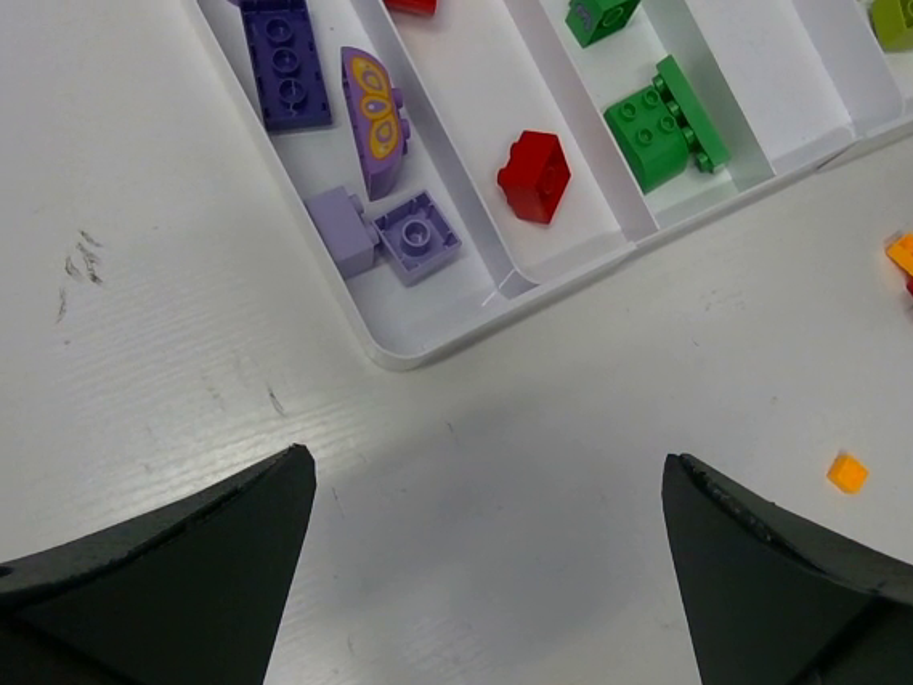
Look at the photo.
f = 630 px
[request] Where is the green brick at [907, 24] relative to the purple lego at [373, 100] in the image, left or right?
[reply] right
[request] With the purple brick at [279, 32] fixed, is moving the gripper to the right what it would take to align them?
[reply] nope
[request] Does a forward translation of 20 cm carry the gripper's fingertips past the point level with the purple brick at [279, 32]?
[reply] nope
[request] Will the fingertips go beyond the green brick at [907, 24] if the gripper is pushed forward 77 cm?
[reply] yep
